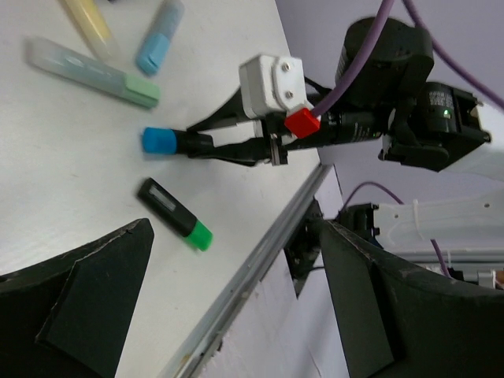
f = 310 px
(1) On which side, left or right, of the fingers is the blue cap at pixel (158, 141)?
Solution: Left
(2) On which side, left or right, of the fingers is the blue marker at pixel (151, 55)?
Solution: Left
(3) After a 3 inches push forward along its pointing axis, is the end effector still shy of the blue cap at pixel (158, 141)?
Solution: Yes
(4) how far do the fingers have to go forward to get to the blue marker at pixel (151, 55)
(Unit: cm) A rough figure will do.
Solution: Roughly 22 centimeters
